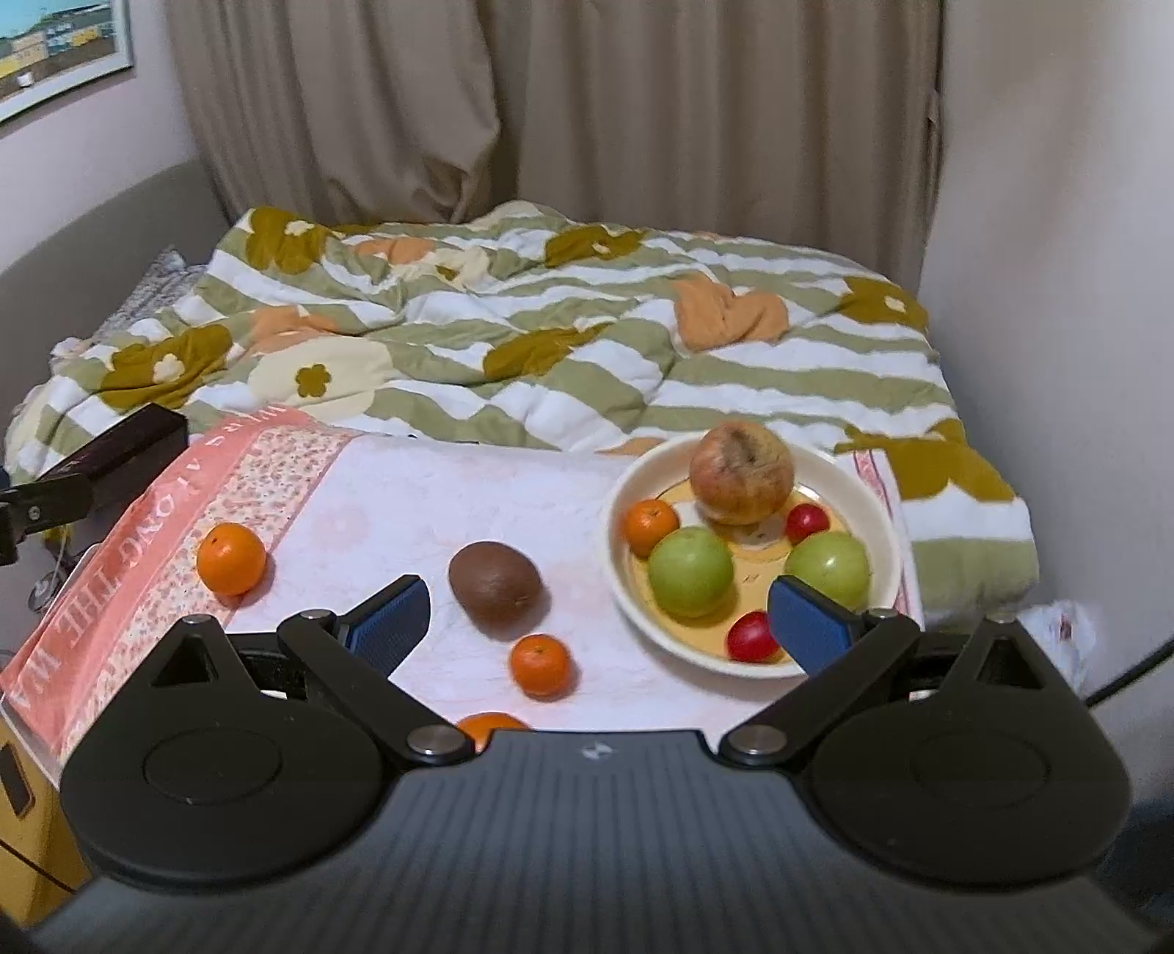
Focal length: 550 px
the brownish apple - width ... 7.1 cm.
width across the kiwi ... 5.0 cm.
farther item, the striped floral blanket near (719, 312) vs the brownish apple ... The striped floral blanket.
